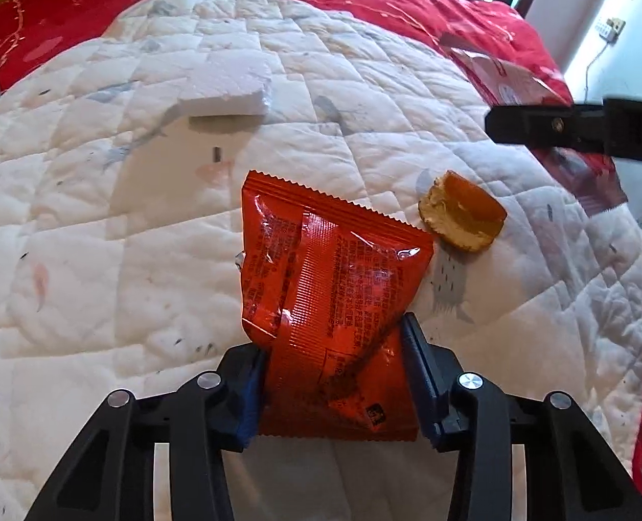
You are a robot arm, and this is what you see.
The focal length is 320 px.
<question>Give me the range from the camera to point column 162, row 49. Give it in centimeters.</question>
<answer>Approx. 26.5 cm.</answer>
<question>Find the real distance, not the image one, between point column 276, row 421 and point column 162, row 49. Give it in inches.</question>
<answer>Approx. 14.7 in.</answer>
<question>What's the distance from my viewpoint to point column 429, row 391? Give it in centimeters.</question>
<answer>Approx. 7.3 cm.</answer>
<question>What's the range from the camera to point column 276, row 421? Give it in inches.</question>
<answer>Approx. 3.8 in.</answer>
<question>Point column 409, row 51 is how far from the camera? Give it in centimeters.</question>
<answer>Approx. 33.8 cm.</answer>
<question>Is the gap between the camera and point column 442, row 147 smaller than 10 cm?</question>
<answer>No.</answer>
